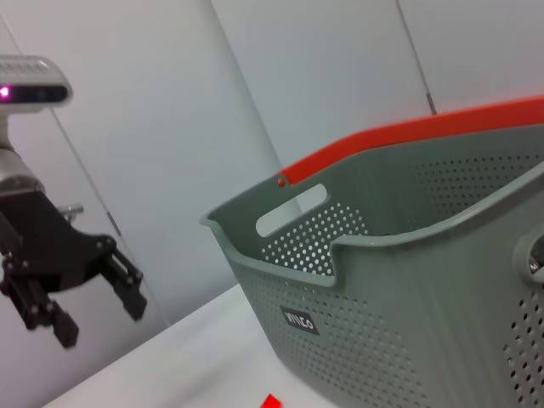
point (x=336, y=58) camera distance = 25.8 in
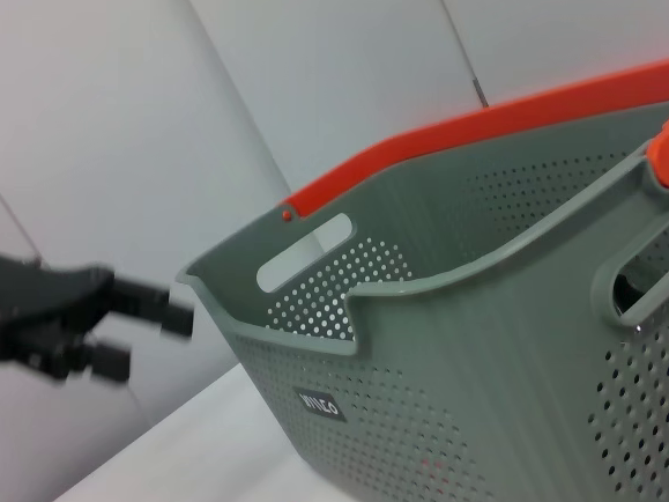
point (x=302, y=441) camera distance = 20.8 in
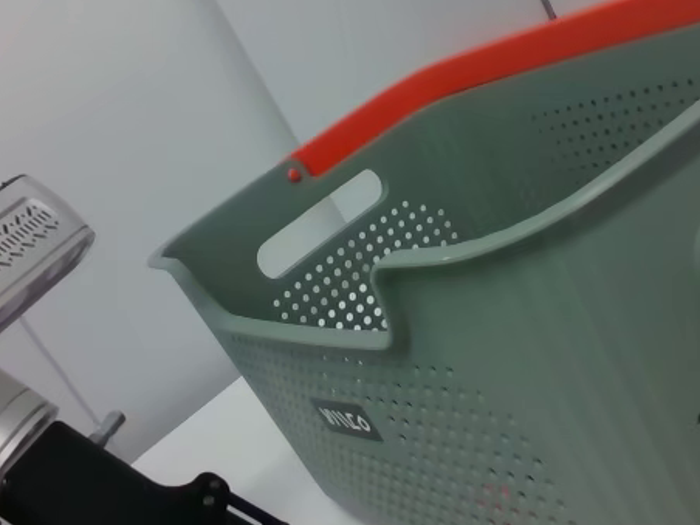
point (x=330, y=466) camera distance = 20.5 in
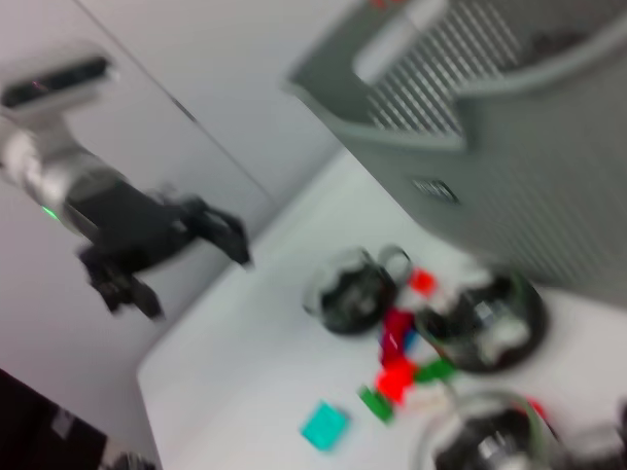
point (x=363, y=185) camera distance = 25.2 in
